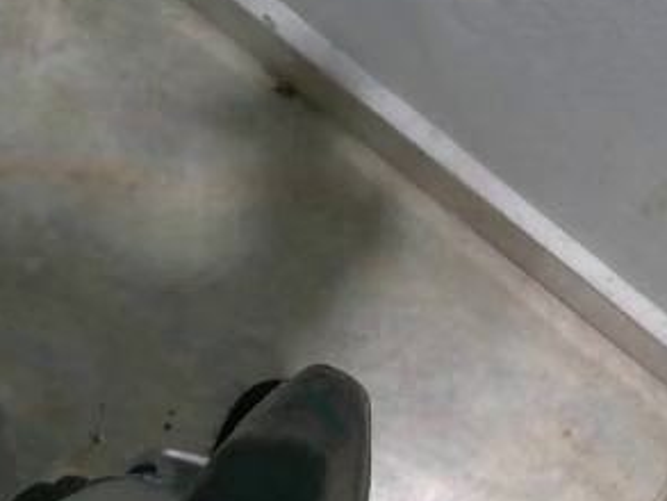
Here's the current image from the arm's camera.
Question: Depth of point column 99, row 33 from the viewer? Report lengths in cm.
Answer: 67.7 cm

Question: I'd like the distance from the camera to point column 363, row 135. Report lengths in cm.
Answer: 63.6 cm

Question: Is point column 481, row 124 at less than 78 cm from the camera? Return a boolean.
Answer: True

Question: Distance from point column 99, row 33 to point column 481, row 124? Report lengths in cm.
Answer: 30.4 cm

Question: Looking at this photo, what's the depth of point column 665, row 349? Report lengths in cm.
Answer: 56.9 cm

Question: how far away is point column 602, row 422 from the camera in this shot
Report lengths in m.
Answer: 0.628 m

